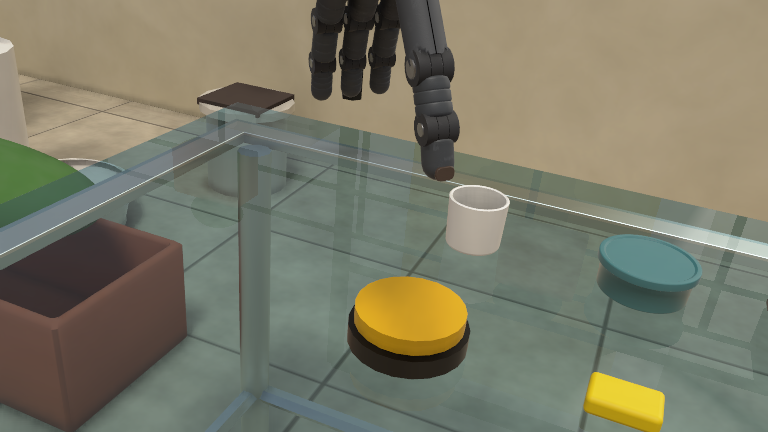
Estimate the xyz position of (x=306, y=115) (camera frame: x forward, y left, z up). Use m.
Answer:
(3.031, 0.344, 0.446)

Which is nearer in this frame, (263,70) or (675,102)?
(675,102)

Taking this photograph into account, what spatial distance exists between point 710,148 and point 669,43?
40.3 cm

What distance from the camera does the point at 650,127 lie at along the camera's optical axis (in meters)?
2.479

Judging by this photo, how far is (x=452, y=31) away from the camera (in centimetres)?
262.7

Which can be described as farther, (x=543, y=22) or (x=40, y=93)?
(x=40, y=93)

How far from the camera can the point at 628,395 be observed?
0.552 meters

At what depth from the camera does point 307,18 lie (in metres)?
2.846

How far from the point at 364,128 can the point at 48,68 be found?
1.794 metres

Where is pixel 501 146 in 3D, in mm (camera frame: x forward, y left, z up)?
(2730, -469, 278)

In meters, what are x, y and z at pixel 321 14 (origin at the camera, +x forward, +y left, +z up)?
(0.449, 0.041, 0.132)

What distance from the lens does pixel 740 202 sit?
2.457 metres

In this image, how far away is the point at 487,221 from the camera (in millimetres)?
747

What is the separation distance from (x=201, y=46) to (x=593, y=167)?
5.913ft

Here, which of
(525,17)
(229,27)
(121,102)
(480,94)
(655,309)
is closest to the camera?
(655,309)

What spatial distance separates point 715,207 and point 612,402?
2217 mm

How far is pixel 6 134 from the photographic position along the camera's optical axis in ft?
6.836

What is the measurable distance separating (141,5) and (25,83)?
85.6 centimetres

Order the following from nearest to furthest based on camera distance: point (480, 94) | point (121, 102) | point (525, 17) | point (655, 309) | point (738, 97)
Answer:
point (655, 309)
point (738, 97)
point (525, 17)
point (480, 94)
point (121, 102)

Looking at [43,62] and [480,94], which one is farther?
[43,62]

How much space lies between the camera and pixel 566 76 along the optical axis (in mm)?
2525

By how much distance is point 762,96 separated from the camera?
7.542ft

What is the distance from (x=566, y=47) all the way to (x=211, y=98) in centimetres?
129.7
